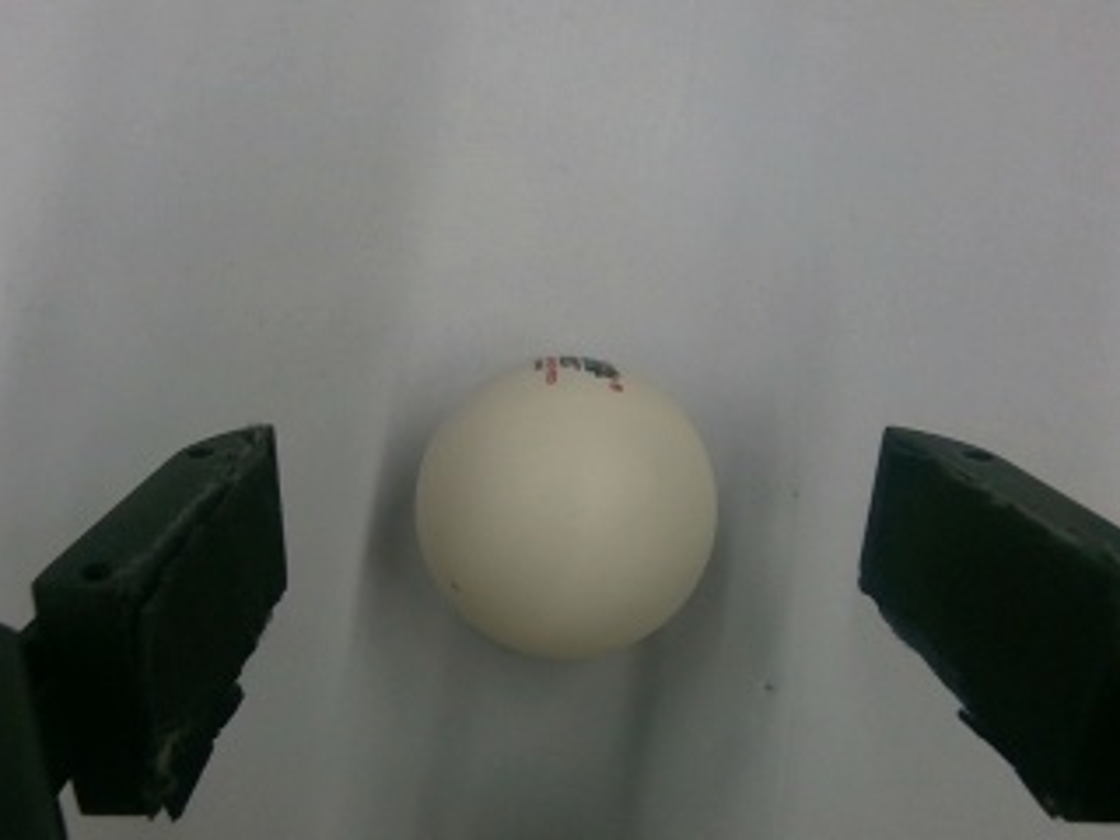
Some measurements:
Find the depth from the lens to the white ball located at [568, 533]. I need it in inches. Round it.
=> About 4 in.
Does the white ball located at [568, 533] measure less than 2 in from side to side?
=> Yes.
